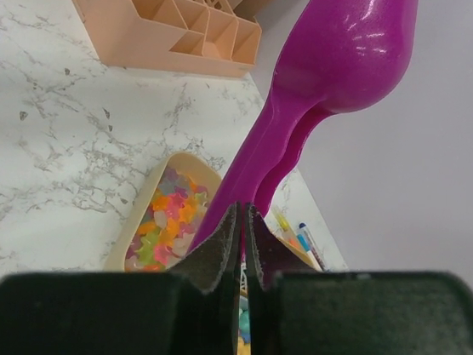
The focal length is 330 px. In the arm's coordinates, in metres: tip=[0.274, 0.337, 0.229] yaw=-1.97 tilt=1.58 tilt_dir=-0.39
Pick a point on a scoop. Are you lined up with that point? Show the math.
Scoop: at (345, 54)
Going straight down, the gripper lands at: (48, 319)
Gap right in the image ~ -0.011 m, ignoring height (the point only appears right of the landing spot because of the viewpoint)
Gap up in the image ~ 0.038 m
Image right, in the arm's axes = (cos(yaw), sin(yaw)) = (cos(-1.97), sin(-1.97)) = (-0.389, -0.921)
Image up, in the arm's axes = (-sin(yaw), cos(yaw)) = (0.921, -0.389)
Move = gap right * image right + gap up * image up = -0.011 * (-0.389, -0.921) + 0.038 * (0.921, -0.389) = (0.039, -0.005) m
Goal = tip + move = (0.274, 0.337) + (0.039, -0.005) = (0.313, 0.332) m
Length of the move = sqrt(0.039**2 + (-0.005)**2) = 0.039 m
Lined up (within 0.02 m)? 0.039 >= 0.02, so no
